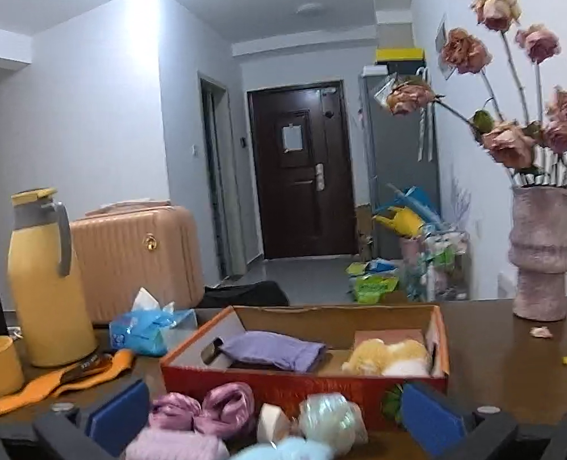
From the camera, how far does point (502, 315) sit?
0.698m

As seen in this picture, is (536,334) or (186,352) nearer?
(186,352)

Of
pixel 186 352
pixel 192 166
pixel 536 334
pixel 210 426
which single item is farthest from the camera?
pixel 192 166

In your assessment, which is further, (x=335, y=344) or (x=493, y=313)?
(x=493, y=313)

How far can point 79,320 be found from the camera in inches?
26.71

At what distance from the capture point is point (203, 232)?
12.136ft

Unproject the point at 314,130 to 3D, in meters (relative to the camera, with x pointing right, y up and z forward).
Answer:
(0.368, 1.201, 4.962)

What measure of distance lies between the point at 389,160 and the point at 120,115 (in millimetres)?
2089

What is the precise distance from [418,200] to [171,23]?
2.429m

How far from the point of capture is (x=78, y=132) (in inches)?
122.38

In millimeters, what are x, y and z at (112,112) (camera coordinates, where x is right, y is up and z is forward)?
(-1320, 950, 3032)

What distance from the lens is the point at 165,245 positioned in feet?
2.549

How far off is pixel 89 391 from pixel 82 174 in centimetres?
299.5

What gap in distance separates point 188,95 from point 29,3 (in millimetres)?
1634

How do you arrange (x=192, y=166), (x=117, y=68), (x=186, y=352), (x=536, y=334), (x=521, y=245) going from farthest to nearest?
1. (x=192, y=166)
2. (x=117, y=68)
3. (x=521, y=245)
4. (x=536, y=334)
5. (x=186, y=352)

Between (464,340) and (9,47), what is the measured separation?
398.7cm

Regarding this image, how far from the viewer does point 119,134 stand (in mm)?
3039

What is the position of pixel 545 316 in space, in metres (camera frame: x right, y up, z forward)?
(0.465, -0.138, 0.633)

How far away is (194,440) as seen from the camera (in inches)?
14.05

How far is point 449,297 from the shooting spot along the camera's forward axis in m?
2.188

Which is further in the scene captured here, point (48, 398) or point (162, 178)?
point (162, 178)

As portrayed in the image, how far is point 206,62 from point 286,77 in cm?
128.1

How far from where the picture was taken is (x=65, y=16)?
299.0cm
